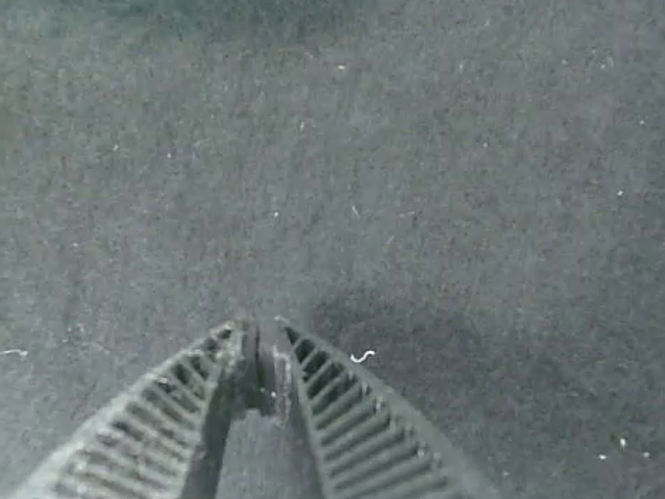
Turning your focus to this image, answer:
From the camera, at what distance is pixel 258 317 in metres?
0.140

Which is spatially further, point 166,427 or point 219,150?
point 219,150

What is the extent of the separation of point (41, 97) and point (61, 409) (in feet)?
0.232

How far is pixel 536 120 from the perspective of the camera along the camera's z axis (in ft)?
0.469

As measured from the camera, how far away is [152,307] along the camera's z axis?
14.0 cm

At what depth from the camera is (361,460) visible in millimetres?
89

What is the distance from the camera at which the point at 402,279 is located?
0.140 m

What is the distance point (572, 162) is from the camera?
142mm

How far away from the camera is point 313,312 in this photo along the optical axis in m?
0.140

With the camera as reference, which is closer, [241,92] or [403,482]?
[403,482]

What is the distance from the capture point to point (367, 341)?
0.456ft

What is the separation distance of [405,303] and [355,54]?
0.186 ft

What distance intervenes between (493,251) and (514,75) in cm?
3.9

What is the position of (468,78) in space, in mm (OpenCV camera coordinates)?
(30, -38, 144)

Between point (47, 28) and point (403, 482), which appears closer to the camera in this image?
point (403, 482)

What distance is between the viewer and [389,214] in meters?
0.141

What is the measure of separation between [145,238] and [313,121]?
1.80 inches

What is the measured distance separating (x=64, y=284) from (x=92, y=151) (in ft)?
0.100

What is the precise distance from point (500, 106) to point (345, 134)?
35 millimetres

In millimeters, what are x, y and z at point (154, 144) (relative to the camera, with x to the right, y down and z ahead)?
(-40, -24, 143)

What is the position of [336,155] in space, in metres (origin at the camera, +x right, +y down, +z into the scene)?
(0.001, -0.021, 0.143)
